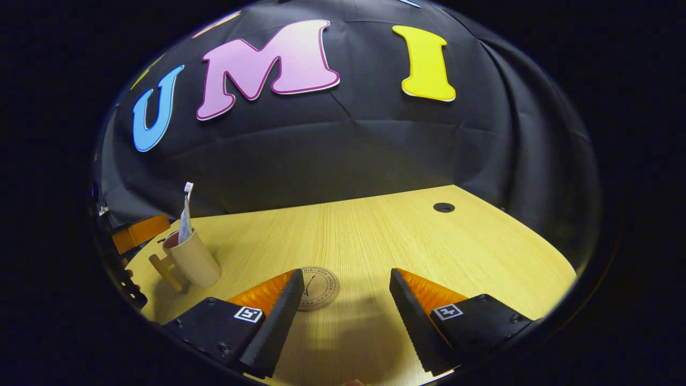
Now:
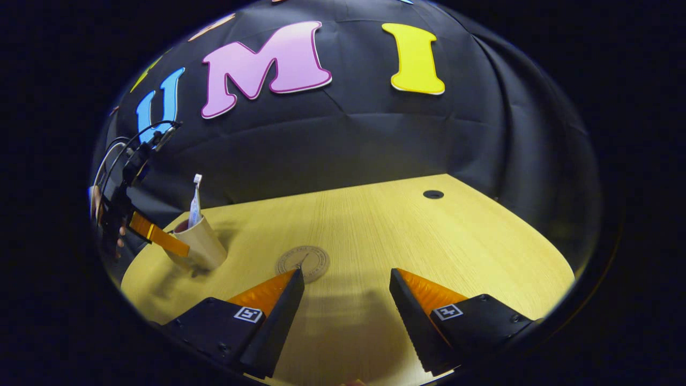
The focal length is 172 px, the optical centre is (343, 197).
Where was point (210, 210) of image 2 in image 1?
[203, 220]
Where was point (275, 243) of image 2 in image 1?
[275, 260]
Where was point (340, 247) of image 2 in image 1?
[349, 268]
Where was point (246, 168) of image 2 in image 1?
[244, 175]
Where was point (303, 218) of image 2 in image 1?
[305, 232]
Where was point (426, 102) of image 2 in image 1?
[437, 109]
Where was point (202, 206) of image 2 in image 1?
[194, 216]
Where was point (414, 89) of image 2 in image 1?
[425, 95]
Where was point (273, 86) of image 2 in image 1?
[275, 86]
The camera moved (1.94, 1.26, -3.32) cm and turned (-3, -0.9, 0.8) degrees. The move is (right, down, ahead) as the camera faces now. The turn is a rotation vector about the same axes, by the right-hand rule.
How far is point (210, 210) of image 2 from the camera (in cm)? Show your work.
In image 1: (203, 220)
Lens distortion: too large to triangulate
Estimated depth: about 52.1 cm
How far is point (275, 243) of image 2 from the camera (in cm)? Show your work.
In image 1: (275, 260)
Lens distortion: too large to triangulate
Estimated depth: about 31.9 cm
